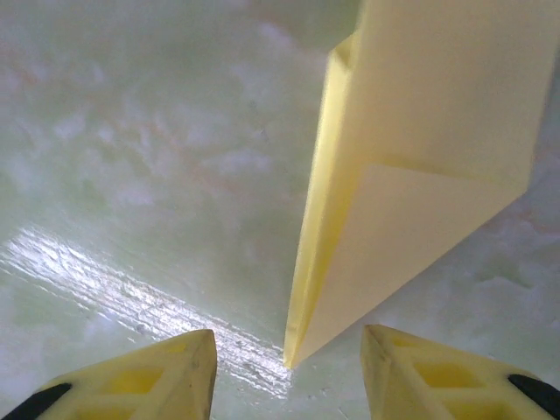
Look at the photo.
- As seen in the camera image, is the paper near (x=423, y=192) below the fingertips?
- No.
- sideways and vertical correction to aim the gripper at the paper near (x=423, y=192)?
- Centering the claw on the paper near (x=423, y=192) means moving it 5.9 cm right and 1.8 cm up.
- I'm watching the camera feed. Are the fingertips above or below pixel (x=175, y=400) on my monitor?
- The fingertips appear above pixel (x=175, y=400) in the photo.
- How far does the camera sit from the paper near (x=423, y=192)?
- Seen from the camera, the paper near (x=423, y=192) lies at a depth of 14.7 cm.
